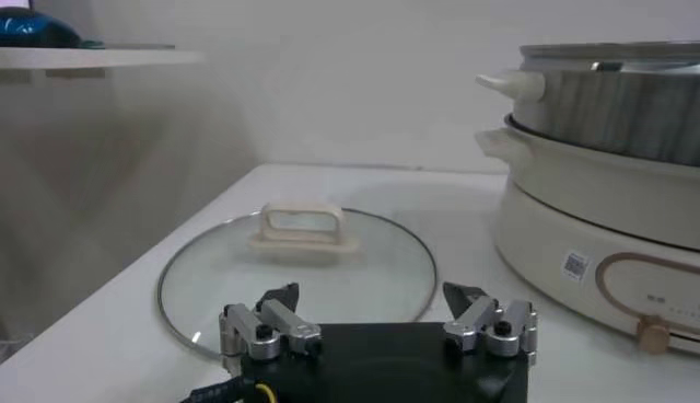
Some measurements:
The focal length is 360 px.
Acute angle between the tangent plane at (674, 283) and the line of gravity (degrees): 2
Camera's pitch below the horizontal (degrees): 23
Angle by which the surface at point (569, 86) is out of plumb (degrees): 4
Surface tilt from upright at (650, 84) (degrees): 2
